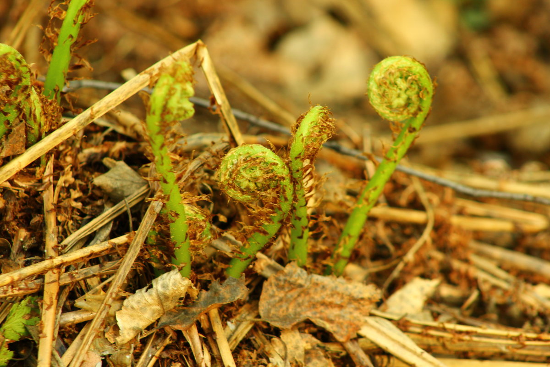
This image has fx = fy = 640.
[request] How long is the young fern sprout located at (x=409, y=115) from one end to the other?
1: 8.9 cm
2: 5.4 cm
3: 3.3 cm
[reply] 1
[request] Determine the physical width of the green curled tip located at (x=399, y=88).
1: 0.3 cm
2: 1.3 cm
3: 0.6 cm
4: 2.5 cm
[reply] 4
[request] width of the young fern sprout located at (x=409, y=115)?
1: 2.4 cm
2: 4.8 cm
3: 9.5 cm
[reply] 1
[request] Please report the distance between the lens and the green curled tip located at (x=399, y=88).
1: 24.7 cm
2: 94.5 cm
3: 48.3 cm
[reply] 1
